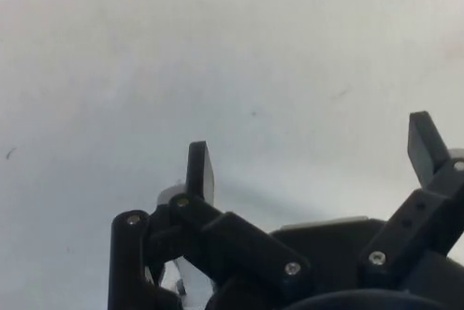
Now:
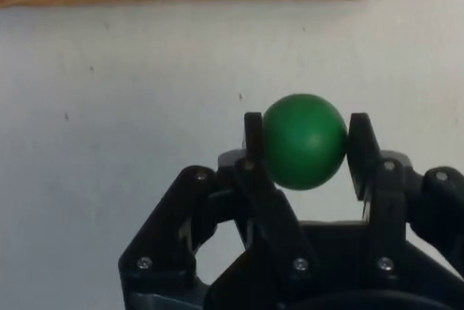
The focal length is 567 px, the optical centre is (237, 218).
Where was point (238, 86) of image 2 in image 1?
out of view
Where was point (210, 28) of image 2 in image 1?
out of view
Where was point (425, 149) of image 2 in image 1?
out of view
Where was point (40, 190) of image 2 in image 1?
out of view
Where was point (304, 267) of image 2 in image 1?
moved
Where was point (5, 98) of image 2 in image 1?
out of view
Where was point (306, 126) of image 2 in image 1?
out of view
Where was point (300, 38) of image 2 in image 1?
out of view
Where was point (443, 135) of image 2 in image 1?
out of view
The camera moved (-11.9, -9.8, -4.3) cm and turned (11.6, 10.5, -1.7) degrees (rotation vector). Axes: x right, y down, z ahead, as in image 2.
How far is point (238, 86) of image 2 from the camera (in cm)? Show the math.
Same point in image 1: out of view, so can't triangulate
Depth by eye ≈ 41.7 cm
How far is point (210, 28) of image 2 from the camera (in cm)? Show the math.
Same point in image 1: out of view, so can't triangulate
Depth by eye ≈ 39.3 cm
